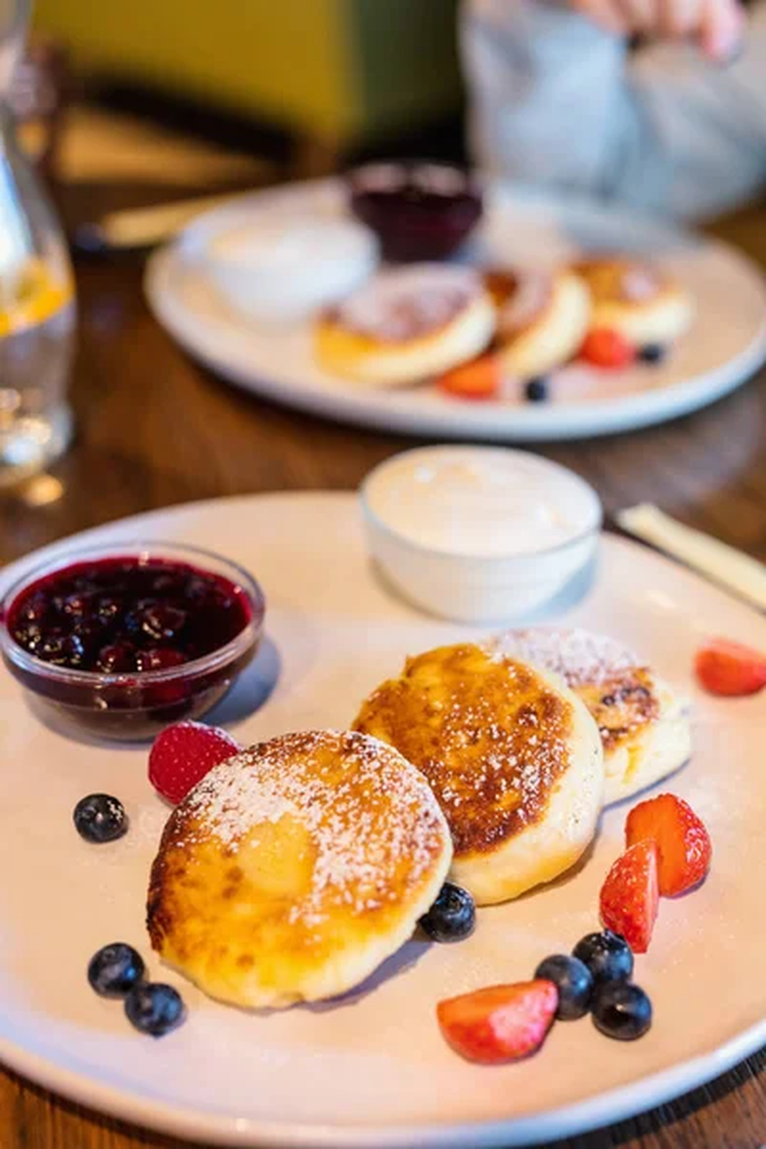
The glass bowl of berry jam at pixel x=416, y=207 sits 81.6 centimeters from the camera.
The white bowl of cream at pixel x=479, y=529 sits 54.2 centimeters from the camera.
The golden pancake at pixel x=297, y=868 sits 41.0 centimeters from the camera.
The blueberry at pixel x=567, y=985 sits 40.2 centimeters from the camera.
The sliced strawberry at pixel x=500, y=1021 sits 38.9 centimeters from the camera.
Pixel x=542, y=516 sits 55.0 centimeters from the camera.
